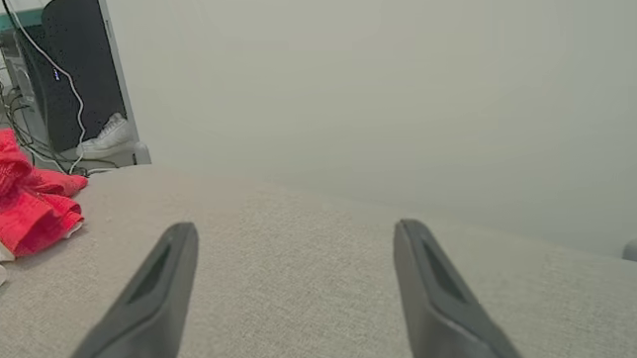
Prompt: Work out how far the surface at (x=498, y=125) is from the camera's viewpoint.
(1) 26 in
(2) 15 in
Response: (1)

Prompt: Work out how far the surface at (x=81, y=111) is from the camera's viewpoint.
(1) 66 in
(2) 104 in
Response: (1)

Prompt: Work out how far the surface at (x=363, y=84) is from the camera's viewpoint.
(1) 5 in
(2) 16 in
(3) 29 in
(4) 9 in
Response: (3)

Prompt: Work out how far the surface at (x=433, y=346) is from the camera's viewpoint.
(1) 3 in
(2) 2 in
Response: (1)

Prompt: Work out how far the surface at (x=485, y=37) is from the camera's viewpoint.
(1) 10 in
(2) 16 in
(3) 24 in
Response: (3)

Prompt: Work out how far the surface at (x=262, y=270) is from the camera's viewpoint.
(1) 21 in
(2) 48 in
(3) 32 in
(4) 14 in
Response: (4)

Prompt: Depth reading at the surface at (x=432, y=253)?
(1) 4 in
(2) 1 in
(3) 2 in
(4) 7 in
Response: (1)

